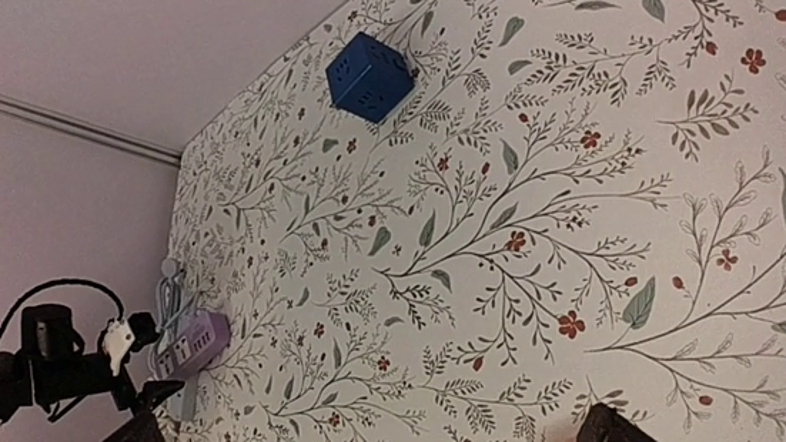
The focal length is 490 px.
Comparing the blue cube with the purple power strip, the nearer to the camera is the blue cube.
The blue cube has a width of 7.6 cm.
